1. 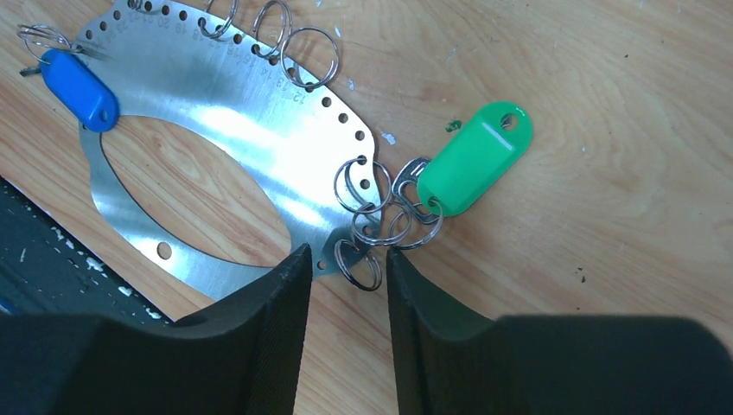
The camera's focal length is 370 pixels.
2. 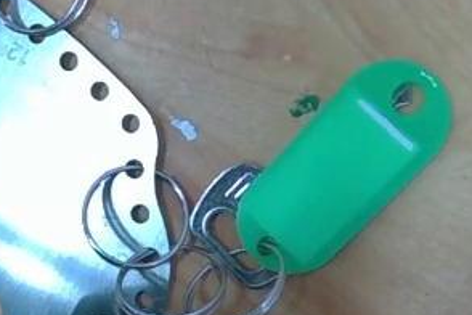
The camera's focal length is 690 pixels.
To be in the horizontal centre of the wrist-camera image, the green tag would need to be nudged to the left.
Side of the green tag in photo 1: right.
